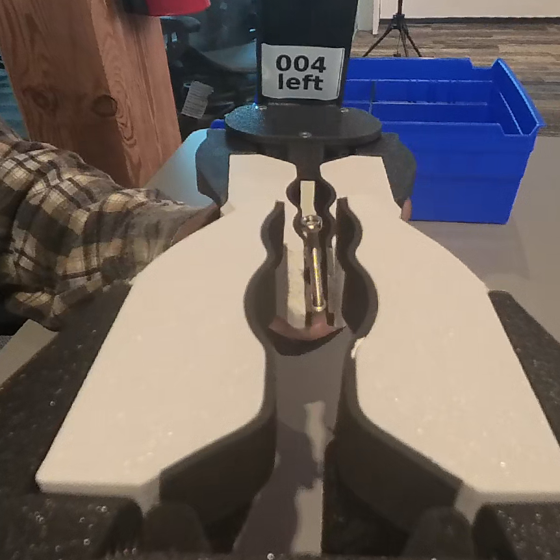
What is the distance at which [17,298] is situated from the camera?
1.447 ft

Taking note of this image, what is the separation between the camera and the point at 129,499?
65 mm

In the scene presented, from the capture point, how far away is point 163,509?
0.064 meters

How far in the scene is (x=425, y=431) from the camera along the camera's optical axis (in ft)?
0.231

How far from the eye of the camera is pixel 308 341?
0.342 m

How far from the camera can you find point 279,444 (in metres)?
0.312

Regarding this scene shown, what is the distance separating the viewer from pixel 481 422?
71 millimetres

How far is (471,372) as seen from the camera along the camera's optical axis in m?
0.078

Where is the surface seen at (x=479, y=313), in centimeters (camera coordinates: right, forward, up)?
(3.5, 8.9, -0.5)

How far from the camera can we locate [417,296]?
92mm
